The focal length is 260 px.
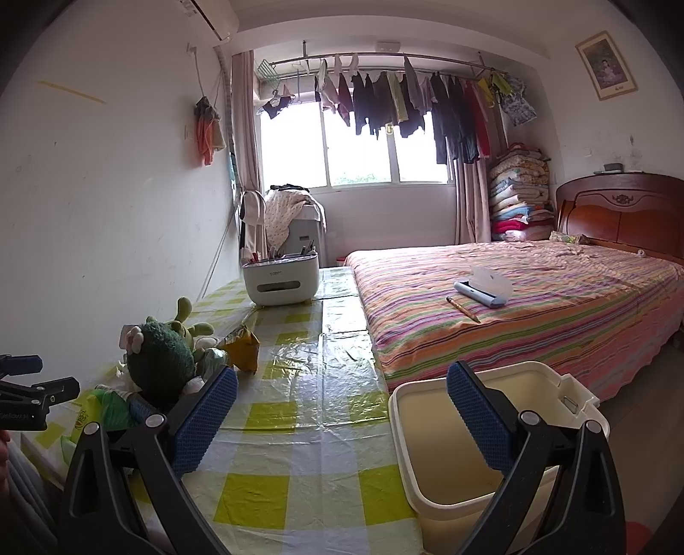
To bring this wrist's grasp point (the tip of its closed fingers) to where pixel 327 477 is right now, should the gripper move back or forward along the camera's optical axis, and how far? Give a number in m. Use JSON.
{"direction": "forward", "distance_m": 0.045}

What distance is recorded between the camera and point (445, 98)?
1964 millimetres

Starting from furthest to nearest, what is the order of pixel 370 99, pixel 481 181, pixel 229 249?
pixel 481 181 → pixel 370 99 → pixel 229 249

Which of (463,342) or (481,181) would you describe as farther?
(481,181)

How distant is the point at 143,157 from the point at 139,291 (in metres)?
0.536

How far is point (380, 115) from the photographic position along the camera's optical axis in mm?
2083

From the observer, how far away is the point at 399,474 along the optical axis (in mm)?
169

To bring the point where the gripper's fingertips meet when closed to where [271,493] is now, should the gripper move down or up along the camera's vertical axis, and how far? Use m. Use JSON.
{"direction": "down", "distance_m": 0.124}

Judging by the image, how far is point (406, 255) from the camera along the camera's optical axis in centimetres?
131.6

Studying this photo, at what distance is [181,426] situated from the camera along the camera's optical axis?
64 millimetres

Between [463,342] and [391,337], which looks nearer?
[463,342]

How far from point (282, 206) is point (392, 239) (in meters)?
1.313

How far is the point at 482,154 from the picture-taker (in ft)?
6.936

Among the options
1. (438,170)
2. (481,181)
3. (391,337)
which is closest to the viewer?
(391,337)

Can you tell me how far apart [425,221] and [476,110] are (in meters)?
1.457

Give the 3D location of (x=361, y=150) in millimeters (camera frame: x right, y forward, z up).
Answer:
(219, 2712, 1619)

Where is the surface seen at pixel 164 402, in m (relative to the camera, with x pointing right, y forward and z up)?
(-0.195, 0.222, -0.123)

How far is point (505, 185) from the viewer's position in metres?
2.207

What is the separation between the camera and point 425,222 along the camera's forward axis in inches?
112.91

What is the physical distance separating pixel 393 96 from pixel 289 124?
4.192 feet

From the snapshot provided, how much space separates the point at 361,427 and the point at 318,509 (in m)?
0.100

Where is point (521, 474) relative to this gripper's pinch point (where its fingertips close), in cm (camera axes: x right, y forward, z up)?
(4.2, -8.9, -0.8)

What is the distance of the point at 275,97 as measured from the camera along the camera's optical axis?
1796 millimetres

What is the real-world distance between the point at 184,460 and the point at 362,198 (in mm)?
2966

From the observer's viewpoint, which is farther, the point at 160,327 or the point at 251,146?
the point at 251,146

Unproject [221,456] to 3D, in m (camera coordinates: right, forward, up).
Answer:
(-0.115, 0.195, -0.157)

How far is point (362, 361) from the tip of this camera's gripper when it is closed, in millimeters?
247
